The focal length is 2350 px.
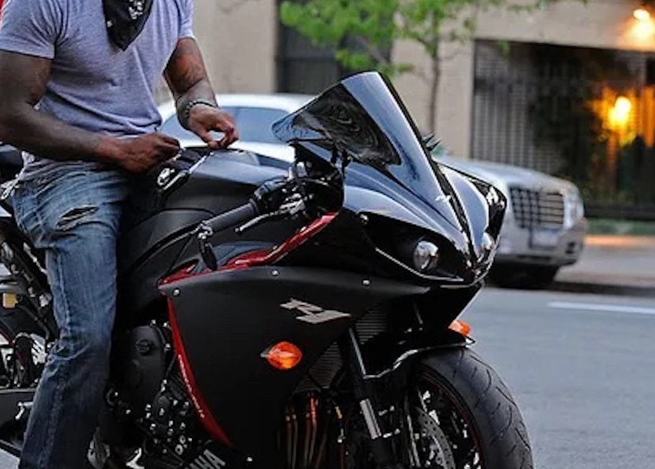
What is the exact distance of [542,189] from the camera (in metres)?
20.6

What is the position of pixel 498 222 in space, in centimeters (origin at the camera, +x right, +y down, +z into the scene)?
(44, -3, 612)

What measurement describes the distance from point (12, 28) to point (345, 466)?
1472mm

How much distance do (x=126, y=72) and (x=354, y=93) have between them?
0.72 m

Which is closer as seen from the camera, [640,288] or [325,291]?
[325,291]

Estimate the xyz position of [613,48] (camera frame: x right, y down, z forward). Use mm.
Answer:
(3530, -2302, 29151)

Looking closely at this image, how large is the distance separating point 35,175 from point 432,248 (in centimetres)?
130

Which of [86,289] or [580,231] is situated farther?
[580,231]

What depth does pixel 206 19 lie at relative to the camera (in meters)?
32.0

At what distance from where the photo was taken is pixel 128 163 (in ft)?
20.7

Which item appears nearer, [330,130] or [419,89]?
[330,130]

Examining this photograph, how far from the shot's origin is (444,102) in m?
29.9

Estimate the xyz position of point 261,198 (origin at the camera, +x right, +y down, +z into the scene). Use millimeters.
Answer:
(-170, -92, 6014)

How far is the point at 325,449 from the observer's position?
20.3ft

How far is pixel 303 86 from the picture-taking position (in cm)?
3160

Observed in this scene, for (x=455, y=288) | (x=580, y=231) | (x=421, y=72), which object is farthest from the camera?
(x=421, y=72)

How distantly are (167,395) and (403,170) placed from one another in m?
0.89

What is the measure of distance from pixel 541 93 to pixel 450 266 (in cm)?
2409

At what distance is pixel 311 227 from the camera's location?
19.3 ft

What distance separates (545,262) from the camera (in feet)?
67.1

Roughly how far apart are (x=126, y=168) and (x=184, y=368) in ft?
1.89

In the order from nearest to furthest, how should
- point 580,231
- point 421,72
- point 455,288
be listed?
point 455,288 < point 580,231 < point 421,72

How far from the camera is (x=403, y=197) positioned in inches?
233
